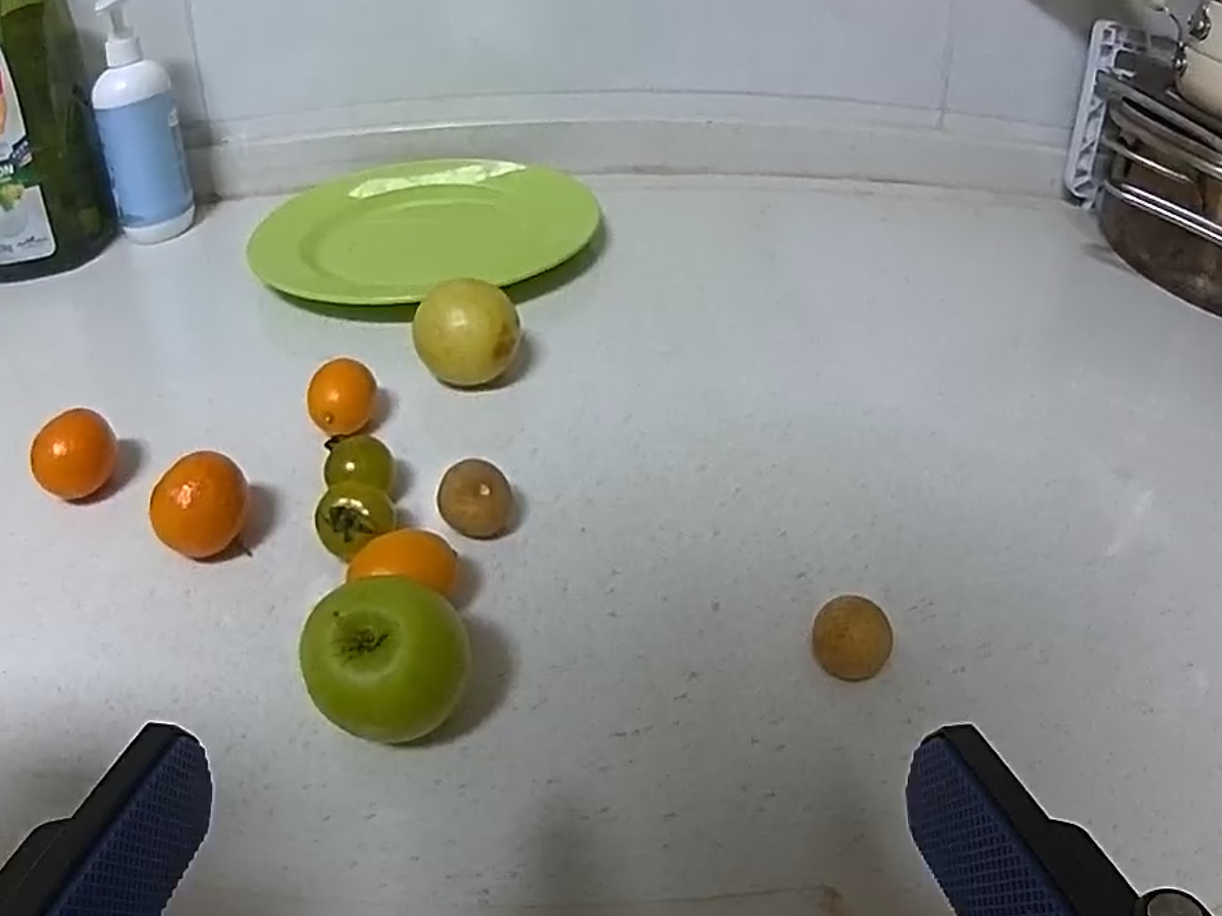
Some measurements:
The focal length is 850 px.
width of the yellow-green citrus:
0.049 metres
farther from viewpoint the green apple vs the yellow-green citrus:
the yellow-green citrus
dist the green apple near [386, 660] to the empty green plate near [427, 236]:
0.367 metres
